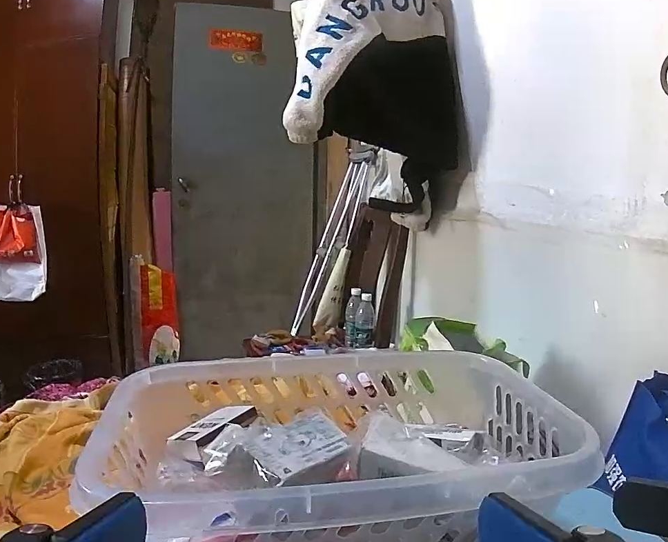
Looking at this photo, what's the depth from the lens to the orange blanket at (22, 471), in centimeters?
81.8 centimetres

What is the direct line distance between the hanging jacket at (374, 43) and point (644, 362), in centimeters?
94.7 centimetres

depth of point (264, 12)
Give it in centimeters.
251.0 centimetres

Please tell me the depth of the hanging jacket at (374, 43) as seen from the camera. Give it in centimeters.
121.0 centimetres

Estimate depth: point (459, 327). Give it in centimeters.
98.0 centimetres

